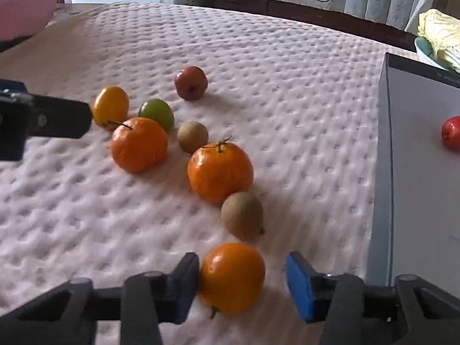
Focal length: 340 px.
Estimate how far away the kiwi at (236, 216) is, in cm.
18.5
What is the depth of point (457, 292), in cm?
16.2
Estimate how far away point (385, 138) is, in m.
0.22
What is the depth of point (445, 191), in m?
0.23
